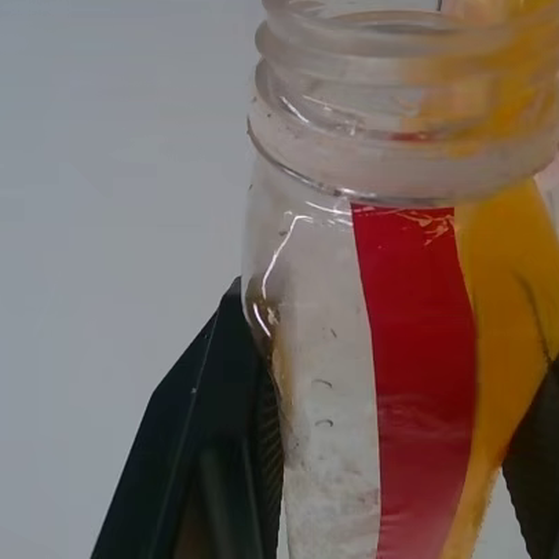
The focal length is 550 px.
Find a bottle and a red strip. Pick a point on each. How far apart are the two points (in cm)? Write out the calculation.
Bottle: pixel (408, 284), depth ≈ 6.6 cm
Red strip: pixel (408, 256), depth ≈ 6.7 cm
Gap in the image plane ≈ 0.3 cm
Depth gap = 6.7 - 6.6 = 0.1 cm
Straight-line distance = √(gap in the image plane² + depth gap²) = √(0.3² + 0.1²) = 0.3 cm
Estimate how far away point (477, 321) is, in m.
0.06
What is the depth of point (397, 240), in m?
0.07
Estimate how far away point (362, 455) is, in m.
0.07
